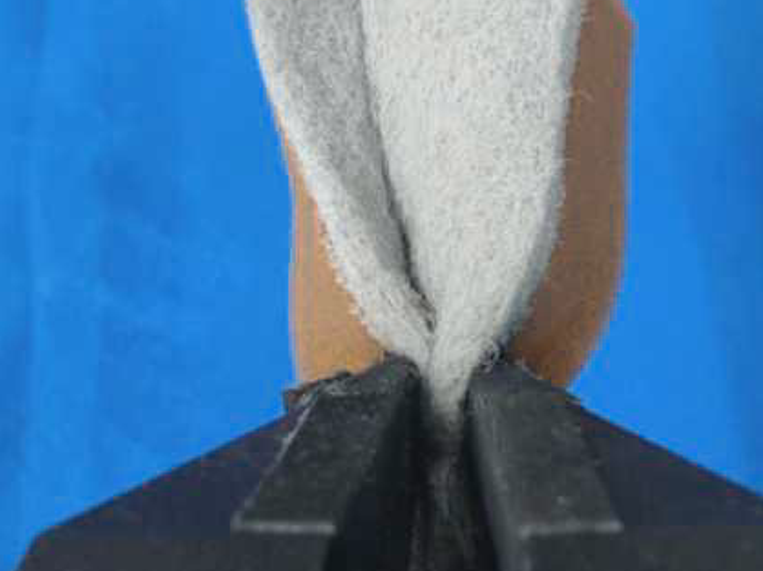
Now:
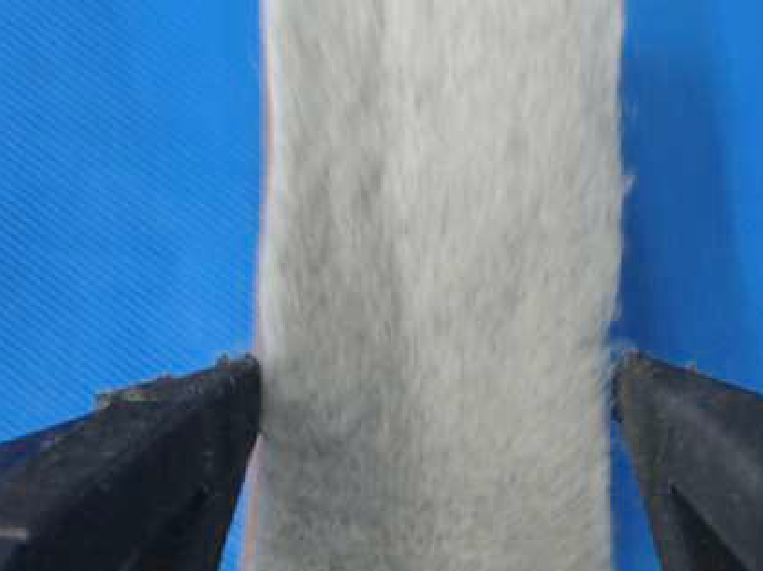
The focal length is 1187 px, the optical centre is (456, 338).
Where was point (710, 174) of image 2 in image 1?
out of view
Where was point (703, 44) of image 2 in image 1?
[759, 347]
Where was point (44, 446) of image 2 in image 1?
on the gripper
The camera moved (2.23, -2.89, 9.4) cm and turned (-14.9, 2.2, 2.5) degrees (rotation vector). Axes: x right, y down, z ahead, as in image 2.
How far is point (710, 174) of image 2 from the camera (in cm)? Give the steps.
Same point in image 1: out of view, so can't triangulate
Depth ≈ 20.2 cm
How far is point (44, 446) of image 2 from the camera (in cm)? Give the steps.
Same point in image 1: it moves with the camera, so can't triangulate
Depth ≈ 10.7 cm
